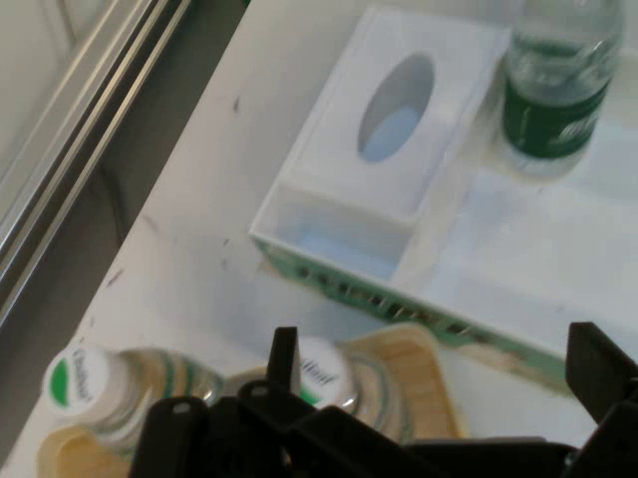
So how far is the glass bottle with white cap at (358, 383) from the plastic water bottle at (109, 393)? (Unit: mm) About 107 millimeters
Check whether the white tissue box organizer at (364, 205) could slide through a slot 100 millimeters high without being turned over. Yep
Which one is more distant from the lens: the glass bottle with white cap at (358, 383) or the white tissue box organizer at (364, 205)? The white tissue box organizer
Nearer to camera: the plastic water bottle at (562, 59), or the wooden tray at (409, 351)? The plastic water bottle
